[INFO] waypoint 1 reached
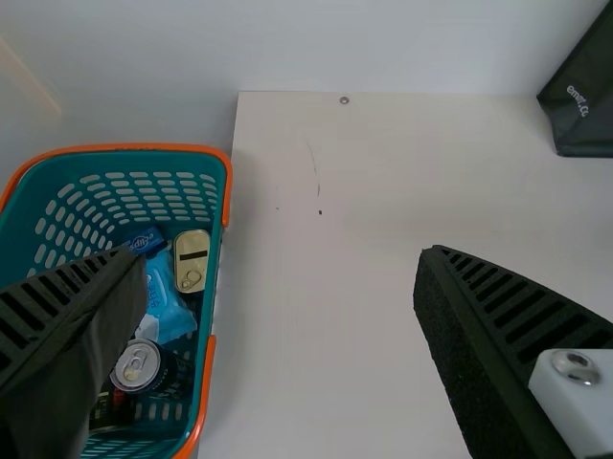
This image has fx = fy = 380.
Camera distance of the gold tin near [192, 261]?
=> 22.2 in or so.
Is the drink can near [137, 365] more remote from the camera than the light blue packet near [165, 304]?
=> no
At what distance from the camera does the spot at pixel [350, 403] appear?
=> Roughly 15.6 in.
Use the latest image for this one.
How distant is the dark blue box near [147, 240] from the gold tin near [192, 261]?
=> Straight line: 4.1 in.
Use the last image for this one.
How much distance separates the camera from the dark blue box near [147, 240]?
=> About 23.9 in.
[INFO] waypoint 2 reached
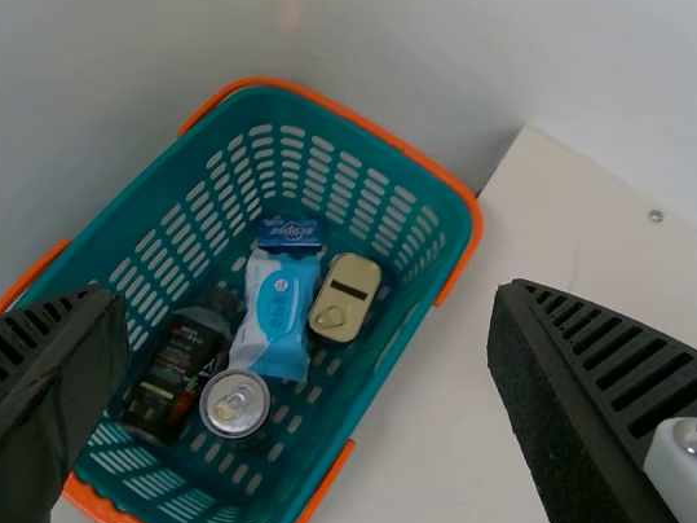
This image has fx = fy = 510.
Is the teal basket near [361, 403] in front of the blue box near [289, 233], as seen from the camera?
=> yes
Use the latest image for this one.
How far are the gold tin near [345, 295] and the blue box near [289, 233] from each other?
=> It's about 4.4 in.
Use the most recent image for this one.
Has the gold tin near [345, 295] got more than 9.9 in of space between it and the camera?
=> yes
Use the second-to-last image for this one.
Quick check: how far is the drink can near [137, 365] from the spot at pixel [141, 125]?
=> That's roughly 17.2 in.
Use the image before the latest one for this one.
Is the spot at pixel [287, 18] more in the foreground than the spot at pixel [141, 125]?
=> yes
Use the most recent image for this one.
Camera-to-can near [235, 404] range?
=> It's roughly 15.6 in from the lens.
